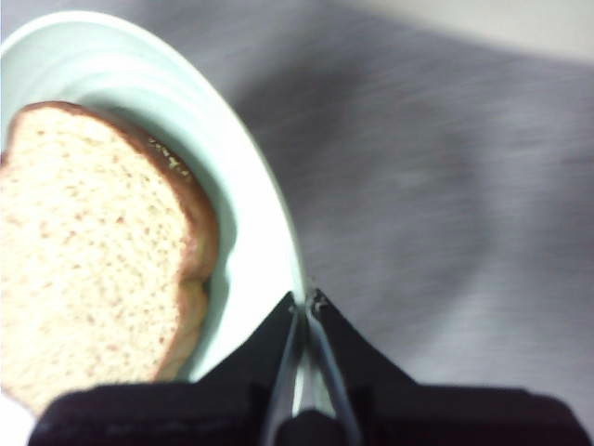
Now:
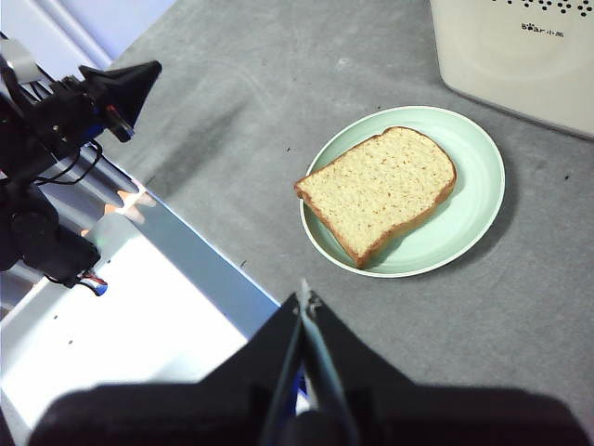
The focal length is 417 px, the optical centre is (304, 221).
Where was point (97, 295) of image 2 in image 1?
out of view
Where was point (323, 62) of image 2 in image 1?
out of view
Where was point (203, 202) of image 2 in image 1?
hidden
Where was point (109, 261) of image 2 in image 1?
out of view
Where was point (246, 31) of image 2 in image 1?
out of view
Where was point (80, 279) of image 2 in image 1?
out of view
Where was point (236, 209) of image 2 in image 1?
hidden
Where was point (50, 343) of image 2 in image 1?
out of view
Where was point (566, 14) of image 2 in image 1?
out of view
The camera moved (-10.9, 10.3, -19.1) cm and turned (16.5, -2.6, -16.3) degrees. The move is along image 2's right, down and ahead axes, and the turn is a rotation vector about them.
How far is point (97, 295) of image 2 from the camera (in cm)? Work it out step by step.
Match in image 1: out of view, so can't triangulate
Estimated depth ≈ 51.3 cm
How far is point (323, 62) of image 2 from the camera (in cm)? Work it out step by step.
Match in image 1: out of view, so can't triangulate
Estimated depth ≈ 57.2 cm
